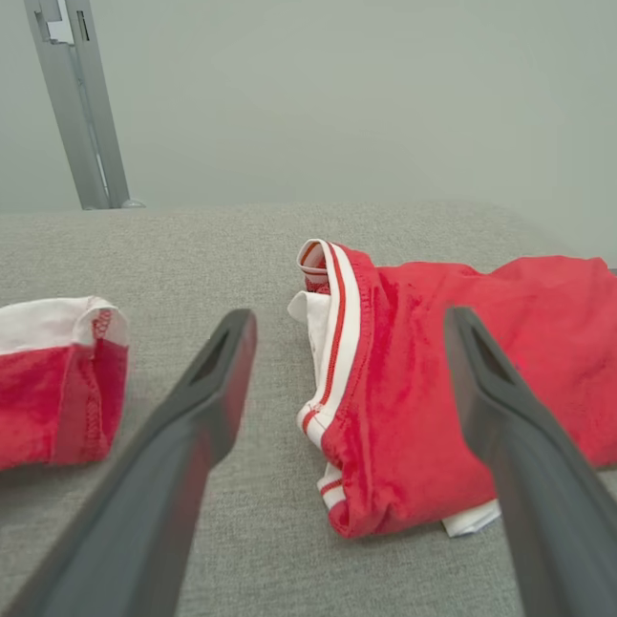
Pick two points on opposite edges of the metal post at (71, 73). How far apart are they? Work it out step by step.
True size ≈ 7.5 cm
Edge pixels: (45, 79), (101, 67)
Size in the image = √((101 − 45)² + (79 − 67)²) = 57 px
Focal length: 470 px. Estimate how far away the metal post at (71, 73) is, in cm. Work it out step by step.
Depth = focal length × true size ÷ size in the image = 470 × 7.5 ÷ 57 = 61.8 cm
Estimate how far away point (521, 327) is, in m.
0.25
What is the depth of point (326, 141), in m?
0.73
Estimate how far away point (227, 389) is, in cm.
8.6
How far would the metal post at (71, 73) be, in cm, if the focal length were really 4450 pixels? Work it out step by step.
Depth = focal length × true size ÷ size in the image = 4450 × 7.5 ÷ 57 = 585.5 cm
